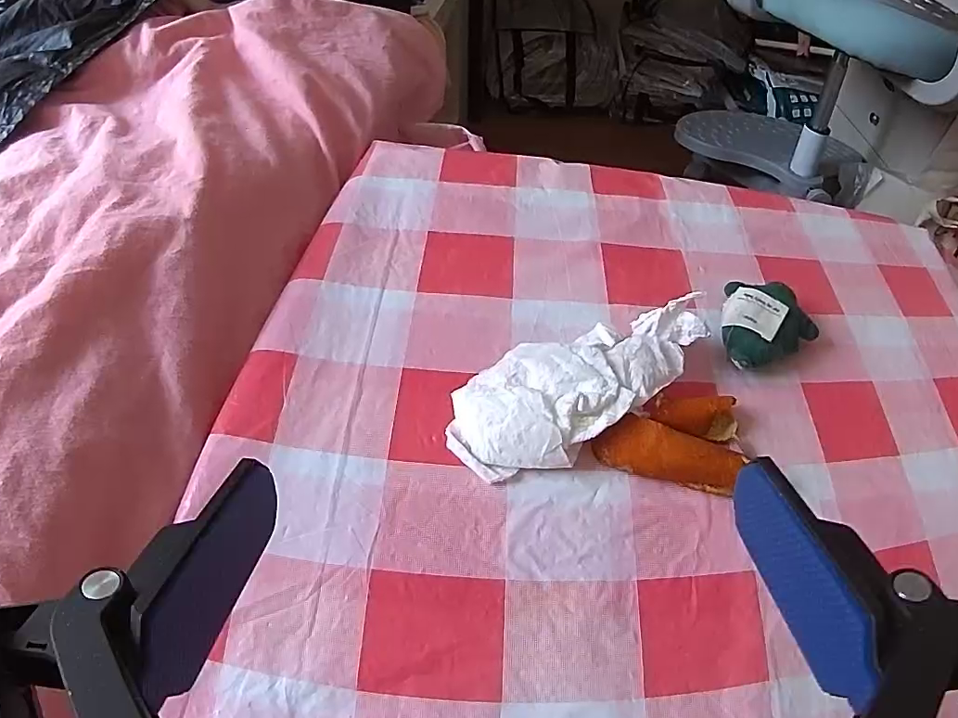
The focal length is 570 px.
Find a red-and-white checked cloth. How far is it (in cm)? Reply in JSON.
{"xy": [543, 687], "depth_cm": 18.3}
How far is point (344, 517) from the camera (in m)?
0.229
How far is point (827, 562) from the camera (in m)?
0.071
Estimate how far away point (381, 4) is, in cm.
66.1
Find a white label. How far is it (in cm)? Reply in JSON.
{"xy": [755, 310], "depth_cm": 29.7}
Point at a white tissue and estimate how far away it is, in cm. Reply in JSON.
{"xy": [529, 411], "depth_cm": 25.2}
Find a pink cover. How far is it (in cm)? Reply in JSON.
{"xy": [65, 398], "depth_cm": 21.1}
